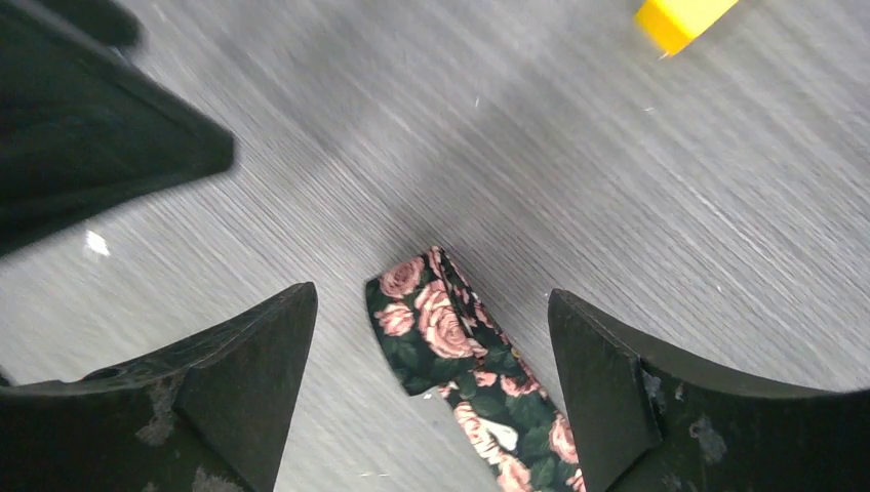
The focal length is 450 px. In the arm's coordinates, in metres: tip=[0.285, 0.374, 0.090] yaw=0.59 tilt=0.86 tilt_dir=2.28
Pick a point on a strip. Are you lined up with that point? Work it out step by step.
Strip: pixel (448, 349)
Going straight down, the gripper lands at: (440, 287)
Gap right in the image ~ 0.004 m
Gap up in the image ~ -0.025 m
Image right, in the arm's axes = (cos(yaw), sin(yaw)) = (cos(0.59), sin(0.59)) = (0.831, 0.556)
Image up, in the arm's axes = (-sin(yaw), cos(yaw)) = (-0.556, 0.831)
Move = gap right * image right + gap up * image up = 0.004 * (0.831, 0.556) + (-0.025) * (-0.556, 0.831) = (0.017, -0.019) m
Target = tip + move = (0.285, 0.374) + (0.017, -0.019) = (0.302, 0.355) m
Distance to move = sqrt(0.017**2 + (-0.019)**2) = 0.025 m
Lined up (within 0.02 m)? 0.025 >= 0.02, so no
